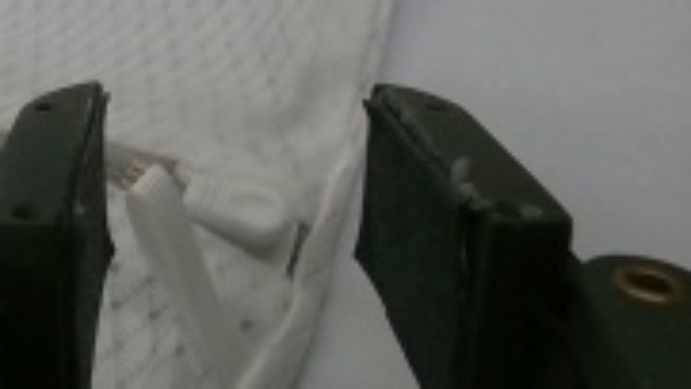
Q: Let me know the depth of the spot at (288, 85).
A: About 18.6 cm.
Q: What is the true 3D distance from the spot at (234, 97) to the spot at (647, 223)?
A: About 8.5 cm.
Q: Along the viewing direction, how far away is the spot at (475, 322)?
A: About 8.1 cm.
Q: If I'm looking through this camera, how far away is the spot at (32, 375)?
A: About 7.3 cm.
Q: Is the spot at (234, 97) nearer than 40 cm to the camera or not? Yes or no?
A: Yes.
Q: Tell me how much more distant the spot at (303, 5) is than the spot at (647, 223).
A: About 3.0 cm.
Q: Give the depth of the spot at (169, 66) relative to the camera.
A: About 18.5 cm.
